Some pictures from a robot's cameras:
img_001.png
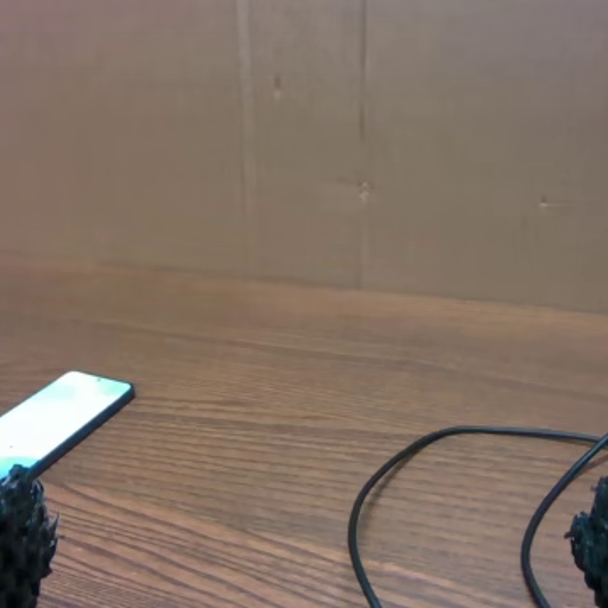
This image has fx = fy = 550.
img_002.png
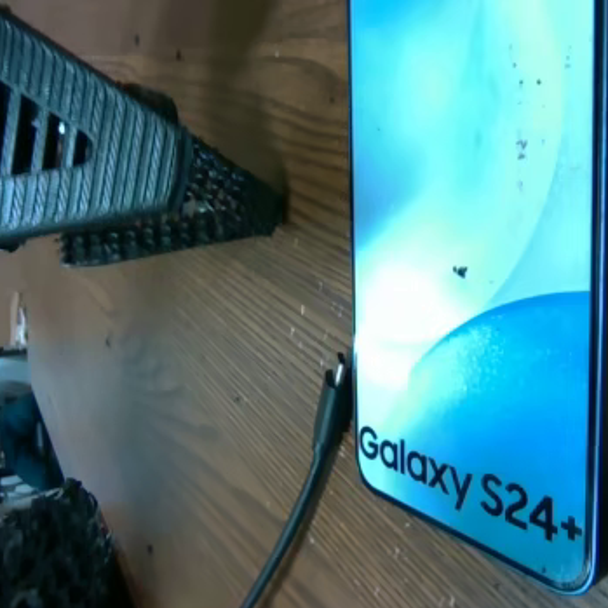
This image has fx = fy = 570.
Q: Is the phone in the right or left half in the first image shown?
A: left
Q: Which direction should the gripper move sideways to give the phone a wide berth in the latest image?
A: left
